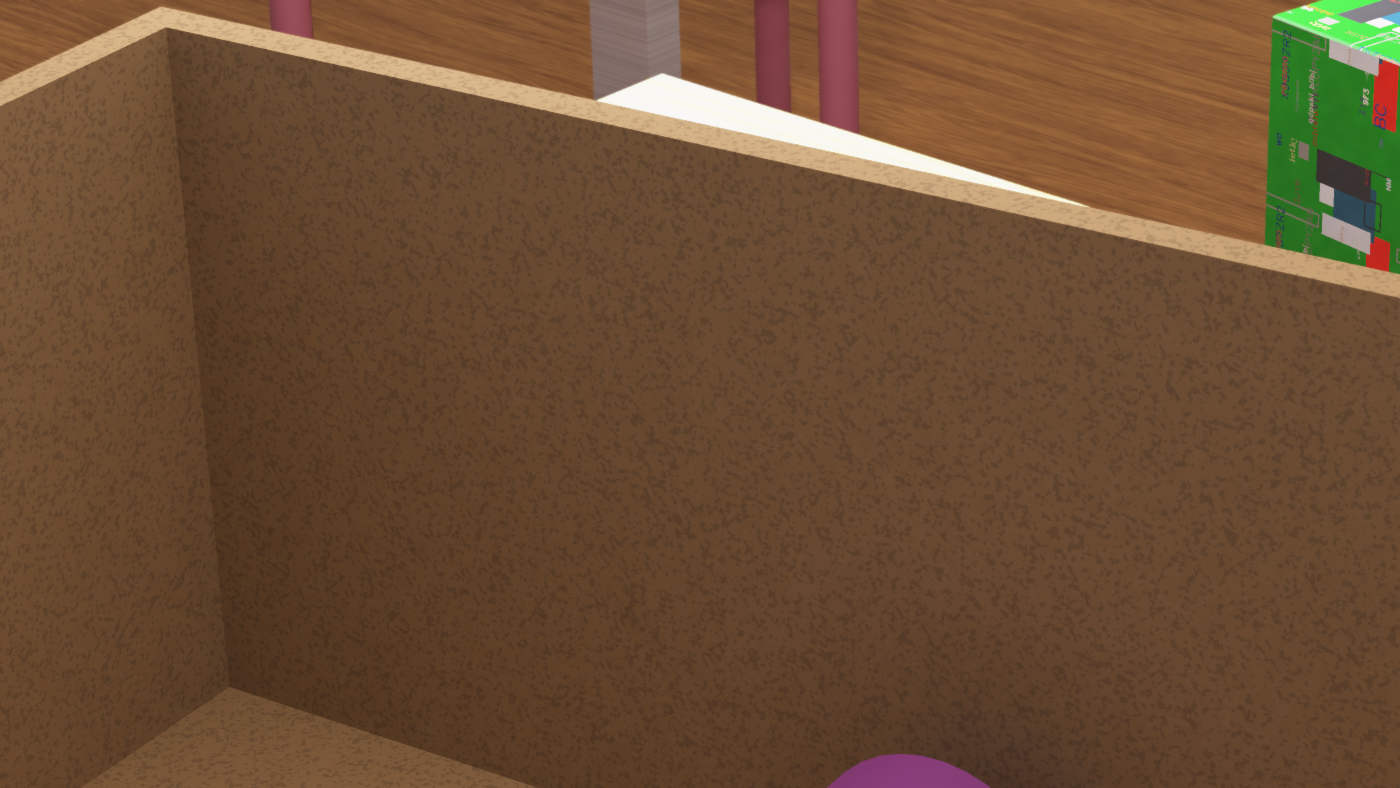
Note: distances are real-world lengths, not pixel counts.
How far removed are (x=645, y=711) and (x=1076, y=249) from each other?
221mm

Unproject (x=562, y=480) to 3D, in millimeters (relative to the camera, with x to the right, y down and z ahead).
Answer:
(-39, 24, 1103)

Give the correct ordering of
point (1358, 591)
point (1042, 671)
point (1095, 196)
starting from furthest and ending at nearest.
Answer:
point (1095, 196)
point (1042, 671)
point (1358, 591)

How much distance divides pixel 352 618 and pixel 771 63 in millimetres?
2015

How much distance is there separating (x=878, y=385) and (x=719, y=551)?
0.267 ft

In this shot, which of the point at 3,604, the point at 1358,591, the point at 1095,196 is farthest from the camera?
the point at 1095,196

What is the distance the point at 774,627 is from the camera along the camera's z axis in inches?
42.50

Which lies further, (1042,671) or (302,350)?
(302,350)

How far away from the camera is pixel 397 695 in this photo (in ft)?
3.853

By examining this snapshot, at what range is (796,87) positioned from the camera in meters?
3.519

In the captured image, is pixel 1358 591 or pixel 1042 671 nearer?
pixel 1358 591

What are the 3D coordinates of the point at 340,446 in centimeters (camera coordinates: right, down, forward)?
(-10.5, 1.5, 114.7)

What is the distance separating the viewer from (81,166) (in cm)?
110.3

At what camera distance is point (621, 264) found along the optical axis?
1.060 meters

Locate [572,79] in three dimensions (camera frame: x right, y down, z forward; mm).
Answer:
(-115, -284, 3554)

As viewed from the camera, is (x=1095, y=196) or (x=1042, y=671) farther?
(x=1095, y=196)

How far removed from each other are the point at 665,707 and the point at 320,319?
150 mm

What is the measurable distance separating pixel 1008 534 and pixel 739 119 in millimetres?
635

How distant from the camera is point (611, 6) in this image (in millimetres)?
2972

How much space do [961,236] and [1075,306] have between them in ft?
0.115

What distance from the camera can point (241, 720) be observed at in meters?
1.197

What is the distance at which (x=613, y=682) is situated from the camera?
44.17 inches

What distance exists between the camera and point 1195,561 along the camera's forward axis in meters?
0.991
